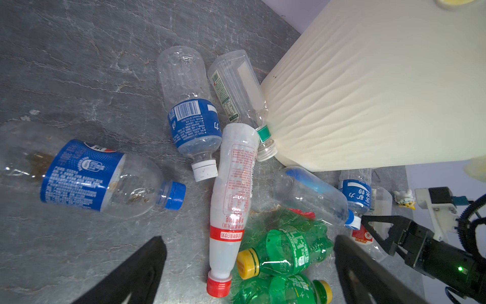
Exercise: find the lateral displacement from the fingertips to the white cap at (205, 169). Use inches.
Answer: My estimate is 1.9 inches to the left.
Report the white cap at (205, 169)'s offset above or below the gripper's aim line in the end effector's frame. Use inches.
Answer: It's 1.1 inches down.
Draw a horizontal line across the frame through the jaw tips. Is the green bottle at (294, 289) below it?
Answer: Yes.
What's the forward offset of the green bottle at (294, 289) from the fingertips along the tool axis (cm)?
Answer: Still 6.6 centimeters.
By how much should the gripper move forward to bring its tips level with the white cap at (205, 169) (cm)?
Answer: About 11.8 centimeters.
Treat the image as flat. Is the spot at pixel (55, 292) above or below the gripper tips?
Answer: In the image, the spot at pixel (55, 292) is below the gripper tips.
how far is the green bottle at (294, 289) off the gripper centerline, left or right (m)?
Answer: Just about 0.067 meters to the right.
